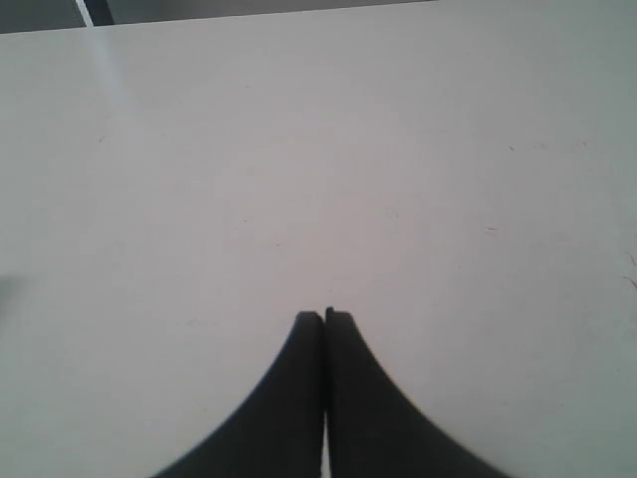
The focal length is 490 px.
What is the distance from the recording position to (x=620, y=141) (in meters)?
0.43

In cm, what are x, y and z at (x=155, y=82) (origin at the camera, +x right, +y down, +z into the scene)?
(-19.3, -16.1, 59.0)

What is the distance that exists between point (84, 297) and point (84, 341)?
39 mm

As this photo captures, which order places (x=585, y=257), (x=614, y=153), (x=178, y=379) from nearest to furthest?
(x=178, y=379) → (x=585, y=257) → (x=614, y=153)

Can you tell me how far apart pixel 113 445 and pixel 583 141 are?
0.43m

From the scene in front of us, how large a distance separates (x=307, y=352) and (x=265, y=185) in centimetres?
33.6

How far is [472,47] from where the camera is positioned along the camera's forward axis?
60.8 centimetres

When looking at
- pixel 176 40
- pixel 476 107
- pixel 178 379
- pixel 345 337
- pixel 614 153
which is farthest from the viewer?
pixel 176 40

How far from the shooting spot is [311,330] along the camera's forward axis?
10.4 cm

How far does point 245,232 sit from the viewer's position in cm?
37.8

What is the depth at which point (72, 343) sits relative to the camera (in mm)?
306

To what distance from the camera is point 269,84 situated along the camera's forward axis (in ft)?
1.88

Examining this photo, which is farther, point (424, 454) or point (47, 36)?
point (47, 36)

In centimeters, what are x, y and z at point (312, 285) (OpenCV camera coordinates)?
(-0.3, 4.6, 33.0)

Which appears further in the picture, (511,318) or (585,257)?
(585,257)

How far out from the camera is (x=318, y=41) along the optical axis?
65.1cm

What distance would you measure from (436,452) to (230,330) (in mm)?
254

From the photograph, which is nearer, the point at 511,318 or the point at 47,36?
the point at 511,318

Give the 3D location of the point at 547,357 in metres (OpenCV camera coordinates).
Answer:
(0.129, 0.078, 0.275)

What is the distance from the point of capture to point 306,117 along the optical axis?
1.676 feet

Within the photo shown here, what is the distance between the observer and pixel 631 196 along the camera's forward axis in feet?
1.24

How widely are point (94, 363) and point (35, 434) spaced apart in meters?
0.04

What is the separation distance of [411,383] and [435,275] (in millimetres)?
85
